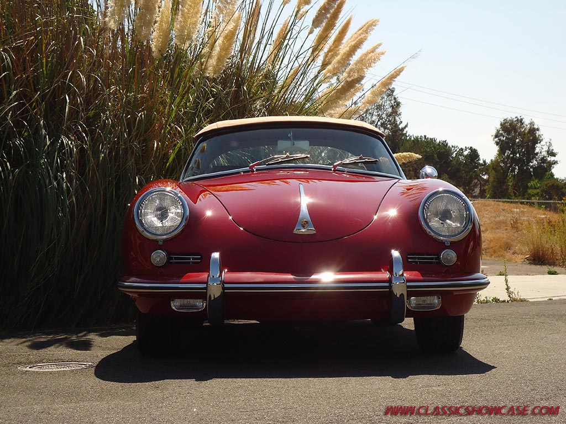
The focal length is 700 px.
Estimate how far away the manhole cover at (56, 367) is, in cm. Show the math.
Opposite edges: (18, 369), (94, 364)
True size ~ 37.2 cm
Size in the image = sqrt((94 - 18)**2 + (369 - 364)**2) = 76 px
Depth = focal length * true size / size in the image = 700 * 37.2 / 76 = 342.6 cm
